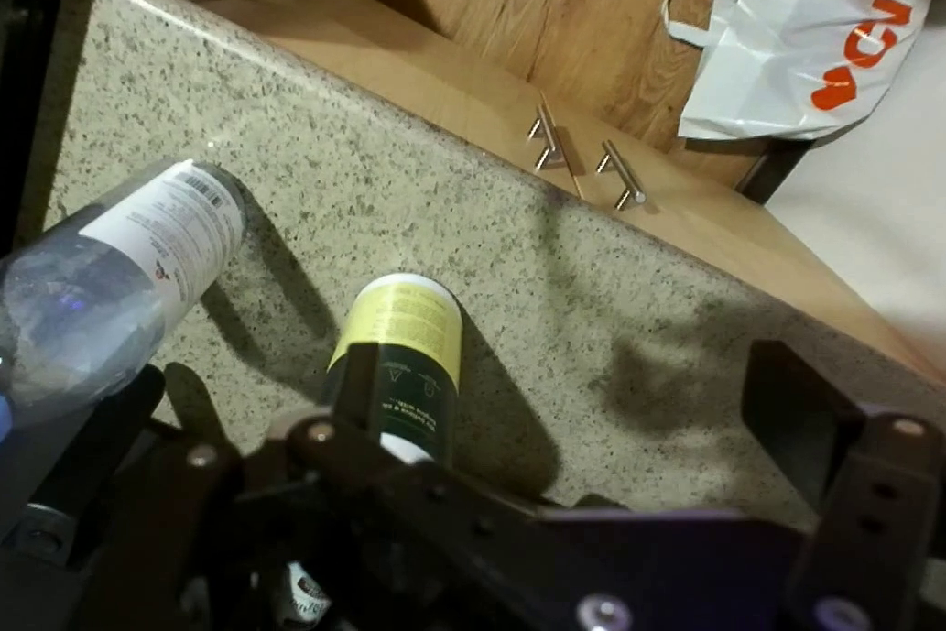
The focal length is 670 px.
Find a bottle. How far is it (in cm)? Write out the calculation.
Location: (73, 309)
Edges: (31, 243), (123, 386)
Size in pixels = sqrt((123 - 31)^2 + (386 - 243)^2) = 170 px
Actual size ≈ 8.0 cm
Depth = focal length * actual size / size in pixels = 670 * 8.0 / 170 = 31.5 cm
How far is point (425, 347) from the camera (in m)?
0.413
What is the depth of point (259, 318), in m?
0.521
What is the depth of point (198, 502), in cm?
9.5
